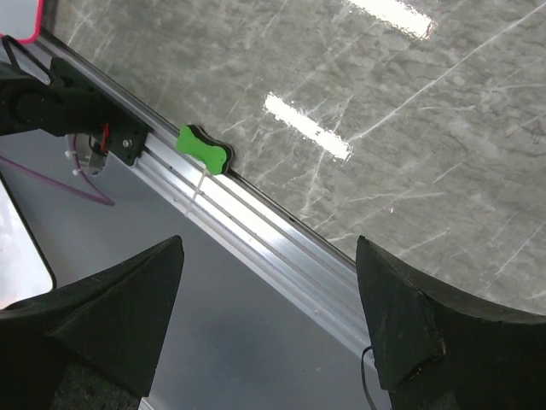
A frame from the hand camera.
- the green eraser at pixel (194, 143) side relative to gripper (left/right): Left
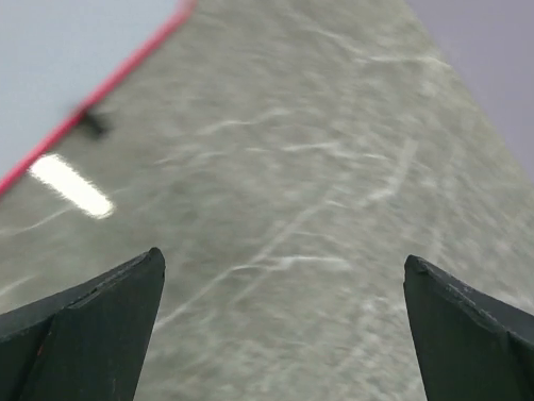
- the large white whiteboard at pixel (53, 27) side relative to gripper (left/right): Left
